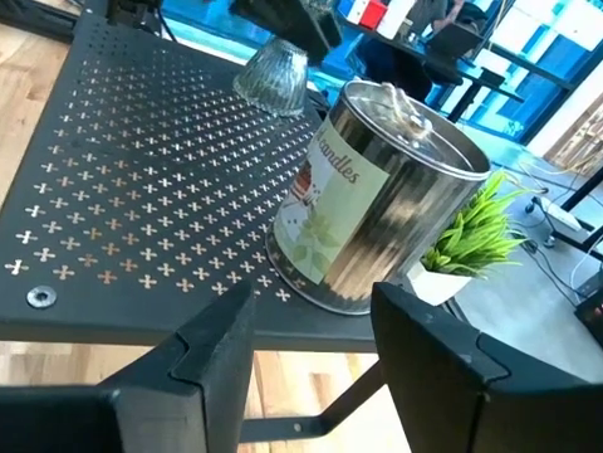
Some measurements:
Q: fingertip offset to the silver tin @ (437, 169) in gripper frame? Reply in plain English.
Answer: You'd move 0.049 metres right, 0.022 metres up and 0.057 metres forward.
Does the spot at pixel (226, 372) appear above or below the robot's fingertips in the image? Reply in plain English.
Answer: In the image, the spot at pixel (226, 372) is below the robot's fingertips.
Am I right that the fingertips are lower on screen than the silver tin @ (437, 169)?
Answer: Yes.
